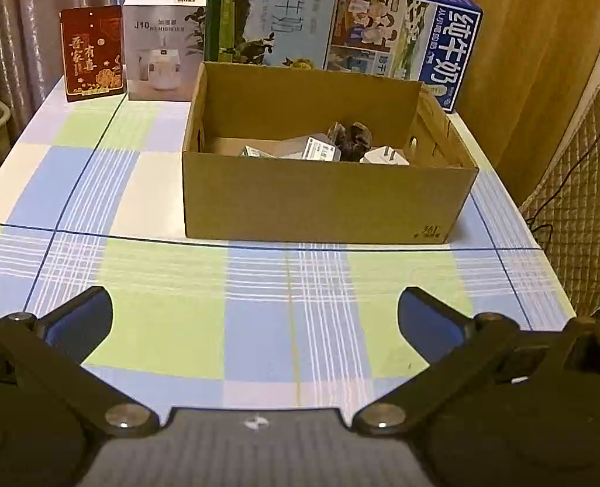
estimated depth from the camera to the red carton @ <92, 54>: 24.5 inches.
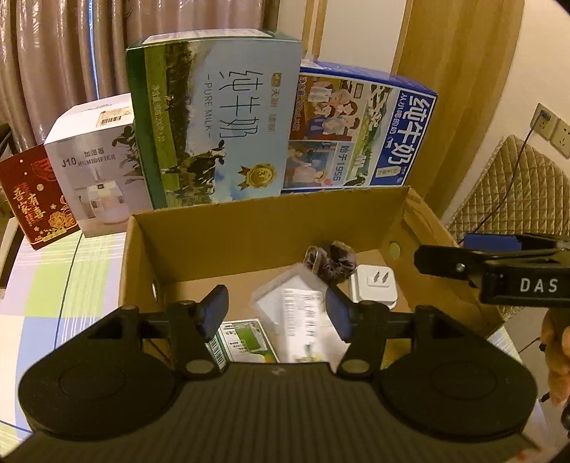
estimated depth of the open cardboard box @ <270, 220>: 11.4 inches.
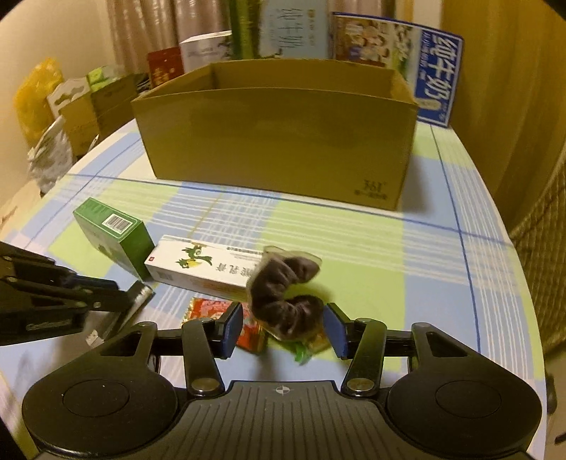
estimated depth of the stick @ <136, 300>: 8.1 inches.
